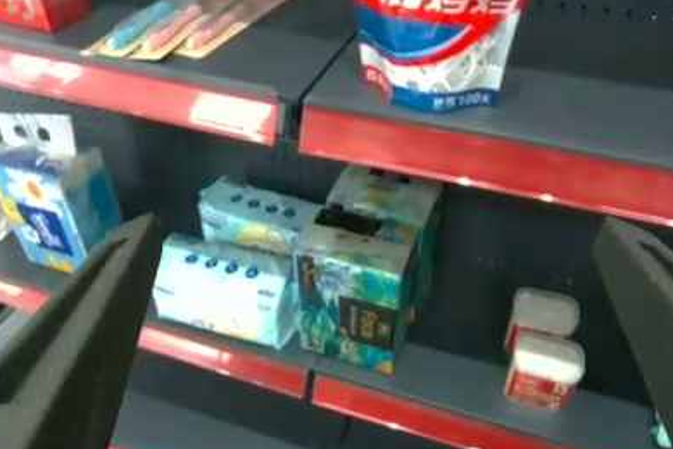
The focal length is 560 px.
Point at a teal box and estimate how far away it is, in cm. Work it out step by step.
Position in the image: (223, 290)
Edges: (217, 332), (237, 248)
Apparent size = √((237 - 217)² + (332 - 248)²) = 86 px
Actual size ≈ 12.7 cm
Distance = focal length · actual size / apparent size = 560 · 12.7 / 86 = 82.7 cm
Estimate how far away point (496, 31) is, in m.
0.43
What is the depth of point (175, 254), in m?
0.81
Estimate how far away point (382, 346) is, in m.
0.74
